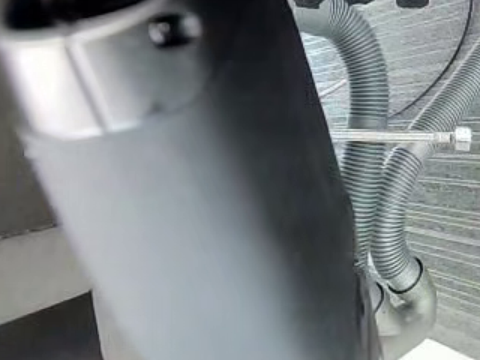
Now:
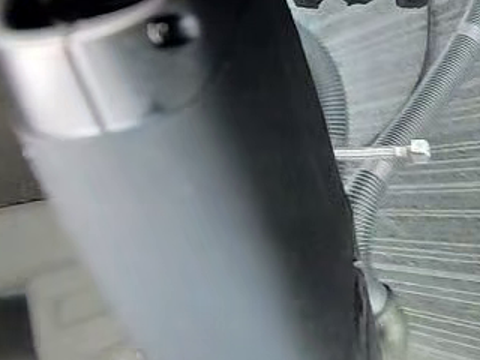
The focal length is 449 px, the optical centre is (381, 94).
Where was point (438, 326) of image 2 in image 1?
[462, 289]
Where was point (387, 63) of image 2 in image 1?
[426, 29]
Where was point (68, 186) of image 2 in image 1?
on the gripper
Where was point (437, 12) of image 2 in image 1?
out of view
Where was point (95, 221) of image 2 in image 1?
on the gripper
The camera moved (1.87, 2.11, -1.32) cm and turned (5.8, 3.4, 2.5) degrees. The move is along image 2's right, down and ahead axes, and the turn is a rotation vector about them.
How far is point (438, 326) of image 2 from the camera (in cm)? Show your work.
In image 1: (462, 289)
Lens distortion: small
With the camera's turn undone = (462, 289) rotated by (-5.8, -3.4, -2.5) degrees = (448, 340)
Shift in y = 340 − 326 = 14 px
Pixels from centre = 340 − 94 = 246 px
Depth = (focal length × move down − pixels from centre × move ahead) ÷ shift = (449 × 2.11 − 246 × (-1.32)) ÷ 14 = (947.39 − (-324.72)) ÷ 14 = 1272.11 ÷ 14 = 90.9 cm
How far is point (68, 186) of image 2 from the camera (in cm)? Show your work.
In image 1: it moves with the camera, so can't triangulate
Depth by eye ≈ 4.8 cm
